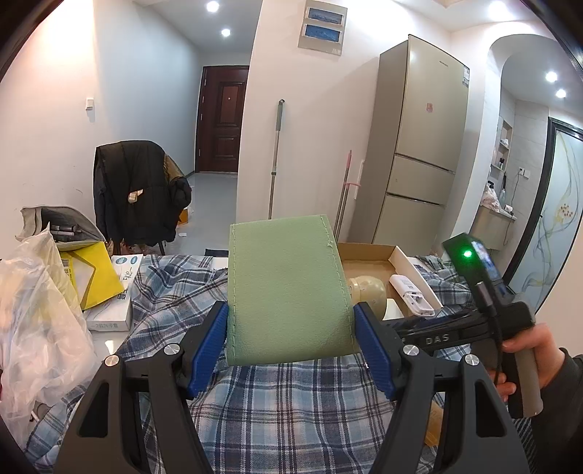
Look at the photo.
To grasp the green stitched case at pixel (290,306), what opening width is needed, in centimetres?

6.5cm wide.

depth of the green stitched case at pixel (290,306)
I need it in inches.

It's roughly 4.4in from the lens.

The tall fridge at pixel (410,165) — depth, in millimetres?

It's 1140mm away.

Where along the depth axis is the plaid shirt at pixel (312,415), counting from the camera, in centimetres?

Approximately 18.4cm.

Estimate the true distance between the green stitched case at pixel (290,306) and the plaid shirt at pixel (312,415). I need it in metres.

It's about 0.163m.

